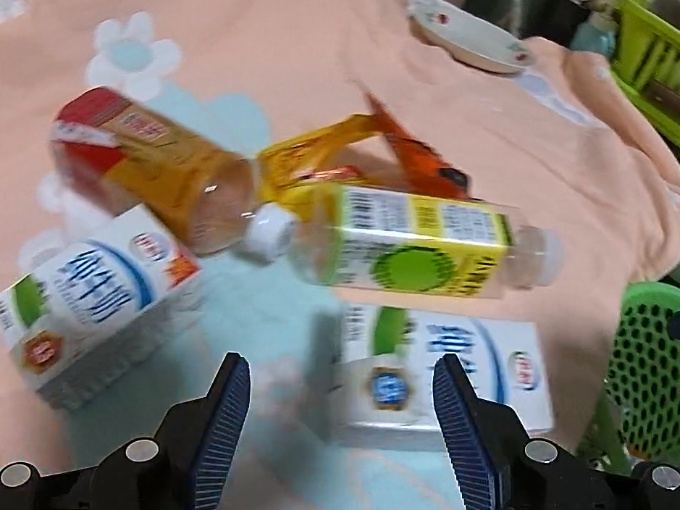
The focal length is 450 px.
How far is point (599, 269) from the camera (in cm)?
32.4
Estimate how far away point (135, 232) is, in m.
0.225
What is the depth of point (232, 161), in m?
0.246
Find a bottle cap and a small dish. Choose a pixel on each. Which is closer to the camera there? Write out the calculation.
Bottle cap: at (267, 239), depth ≈ 24.1 cm
Small dish: at (452, 23), depth ≈ 60.4 cm
Depths: 24.1 < 60.4
Closer to the camera: bottle cap
